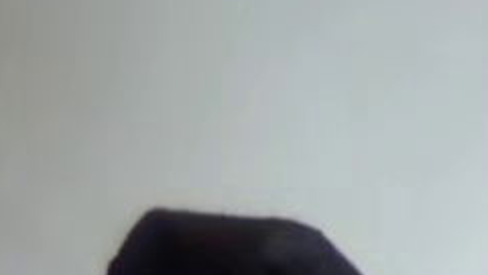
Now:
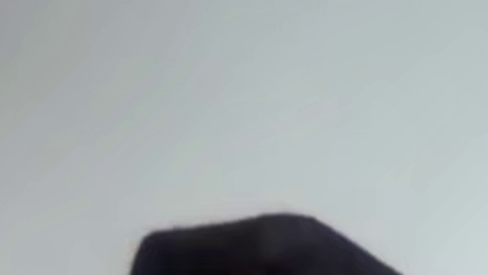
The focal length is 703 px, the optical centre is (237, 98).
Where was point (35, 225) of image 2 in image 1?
[19, 194]
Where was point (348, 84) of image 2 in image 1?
[366, 50]
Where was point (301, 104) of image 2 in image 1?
[315, 70]
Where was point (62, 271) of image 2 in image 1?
[47, 246]
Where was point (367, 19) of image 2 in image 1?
out of view
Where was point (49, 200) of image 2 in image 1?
[35, 167]
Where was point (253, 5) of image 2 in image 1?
out of view
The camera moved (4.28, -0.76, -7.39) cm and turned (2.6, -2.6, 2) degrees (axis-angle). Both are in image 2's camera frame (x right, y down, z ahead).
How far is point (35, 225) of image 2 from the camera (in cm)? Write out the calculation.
Match in image 1: (19, 194)
Lens distortion: too large to triangulate
Depth by eye ~ 79.9 cm
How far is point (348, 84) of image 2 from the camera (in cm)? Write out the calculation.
Match in image 1: (366, 50)
Lens distortion: small
Corrected for the turn = (366, 50) rotated by (-2.6, 2.6, -2) degrees = (398, 77)
Disparity in x = 398 - 348 = 50 px
Pixels from centre = 398 - 237 = 161 px
Depth = (focal length * move right - pixels from centre * move ahead) / disparity = (703 * 4.28 - 161 * (-7.39)) / 50 = (3008.84 - (-1189.79)) / 50 = 4198.63 / 50 = 84.0 cm
